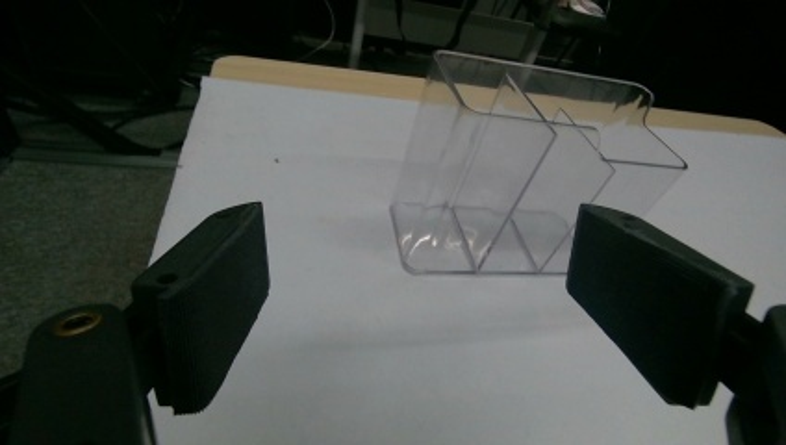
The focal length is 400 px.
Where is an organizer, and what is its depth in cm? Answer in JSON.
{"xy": [532, 143], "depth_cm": 19.0}
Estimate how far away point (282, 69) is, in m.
0.42
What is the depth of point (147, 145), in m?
1.16
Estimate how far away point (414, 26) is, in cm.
143.0
